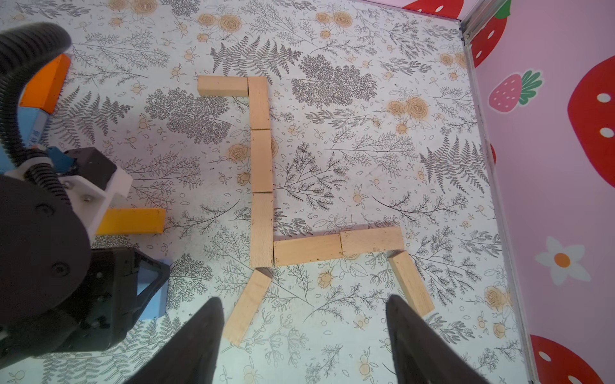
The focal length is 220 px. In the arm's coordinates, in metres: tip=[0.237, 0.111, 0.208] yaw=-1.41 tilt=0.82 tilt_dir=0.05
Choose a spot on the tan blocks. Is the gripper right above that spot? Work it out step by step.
Tan blocks: at (262, 160)
Where the gripper would land: (285, 286)
Offset right in the picture ~ -0.042 m
Offset up in the picture ~ 0.156 m
Picture right, in the arm's axes = (cos(yaw), sin(yaw)) = (cos(-1.41), sin(-1.41)) = (0.160, -0.987)
Picture up, in the arm's axes = (-sin(yaw), cos(yaw)) = (0.987, 0.160)
Move = offset right * picture right + offset up * picture up = -0.042 * (0.160, -0.987) + 0.156 * (0.987, 0.160) = (0.147, 0.066) m
Goal = tip + move = (0.237, 0.111) + (0.147, 0.066) = (0.384, 0.177) m
Distance to move = sqrt(0.147**2 + 0.066**2) = 0.161 m
Lined up (within 0.02 m)? 0.161 >= 0.02, so no
